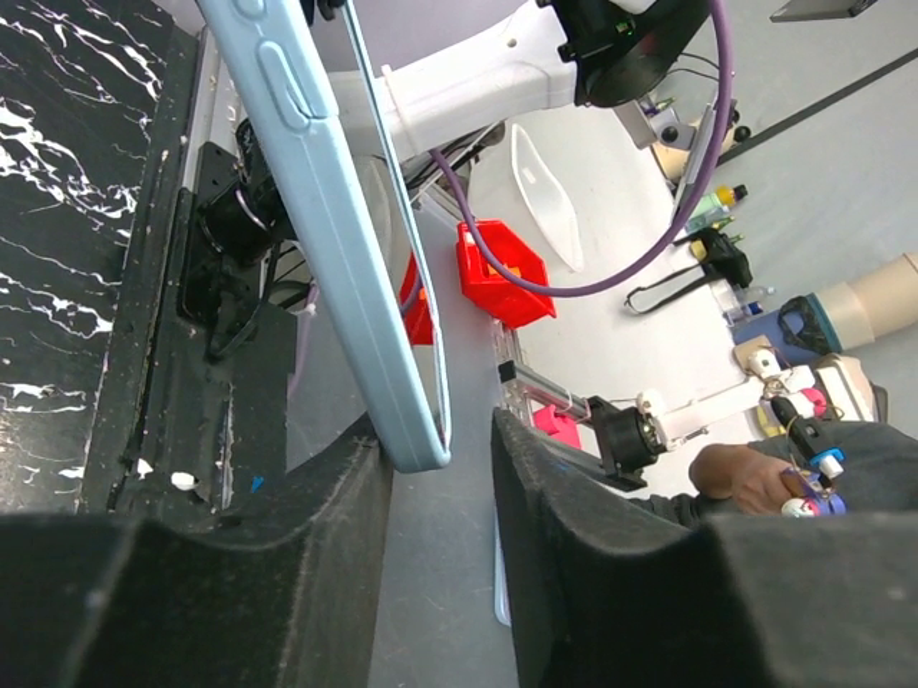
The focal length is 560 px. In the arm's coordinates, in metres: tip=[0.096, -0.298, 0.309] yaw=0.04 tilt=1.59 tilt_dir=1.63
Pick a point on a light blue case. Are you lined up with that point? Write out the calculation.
Light blue case: pixel (263, 36)
Spot straight below the gripper: (15, 622)
Offset right in the image ≈ -0.088 m (measured in the arm's xy plane; from this camera angle, the point appears right of the landing spot)
Offset up in the image ≈ -0.007 m (measured in the arm's xy plane; from this camera angle, the point appears above the landing spot)
Image right, in the arm's axes = (cos(yaw), sin(yaw)) = (cos(0.04), sin(0.04)) = (0.999, 0.040)
Image up, in the arm's axes = (-sin(yaw), cos(yaw)) = (-0.040, 0.999)
Move = offset right × image right + offset up × image up = -0.088 × (0.999, 0.040) + (-0.007) × (-0.040, 0.999) = (-0.088, -0.011) m
New position = tip + move = (0.096, -0.298) + (-0.088, -0.011) = (0.008, -0.309) m
Distance to move = √((-0.088)² + (-0.011)²) = 0.089 m
Lined up (within 0.02 m)? 0.089 ≥ 0.02, so no
